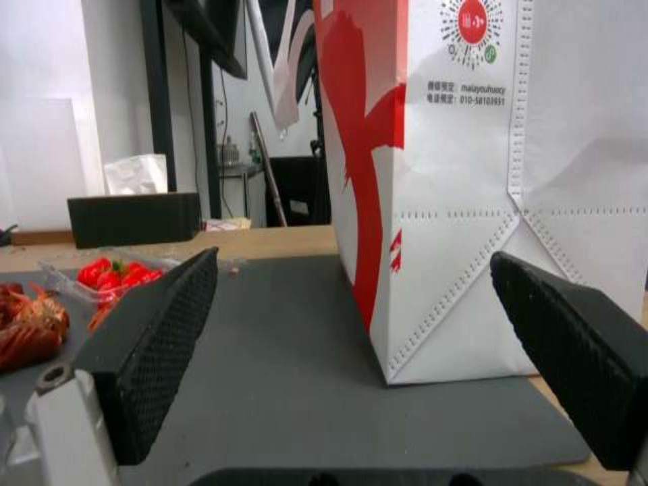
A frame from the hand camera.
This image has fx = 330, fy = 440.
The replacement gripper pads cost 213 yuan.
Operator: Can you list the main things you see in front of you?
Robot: I see a white and red paper bag, a dark box with tissue sticking out, a clear pack of small red items, and some reddish crayfish-like things on a grey mat.
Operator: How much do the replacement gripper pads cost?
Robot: 213 yuan
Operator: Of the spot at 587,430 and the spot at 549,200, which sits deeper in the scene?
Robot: The spot at 549,200.
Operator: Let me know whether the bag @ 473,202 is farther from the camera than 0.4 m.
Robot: No.
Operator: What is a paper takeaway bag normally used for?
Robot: It is normally used for carrying food or other goods.
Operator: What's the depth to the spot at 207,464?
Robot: 0.193 m.
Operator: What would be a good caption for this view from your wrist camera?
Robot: A robot's gripper reaches over a grey mat on a wooden table.
